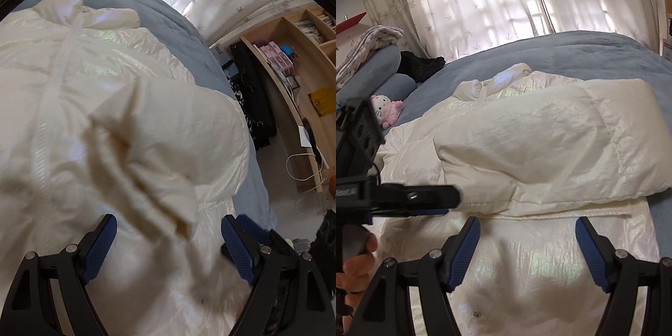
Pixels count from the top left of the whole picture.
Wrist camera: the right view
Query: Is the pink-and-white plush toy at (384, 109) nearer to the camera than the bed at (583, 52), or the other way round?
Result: The bed
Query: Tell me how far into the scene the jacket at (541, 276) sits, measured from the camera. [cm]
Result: 13.3 cm
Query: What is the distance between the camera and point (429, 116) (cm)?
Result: 46.4 cm
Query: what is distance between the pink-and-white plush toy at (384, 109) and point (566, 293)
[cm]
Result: 97.9 cm
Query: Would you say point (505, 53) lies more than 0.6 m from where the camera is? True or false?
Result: True
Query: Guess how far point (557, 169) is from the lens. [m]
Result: 0.159 m
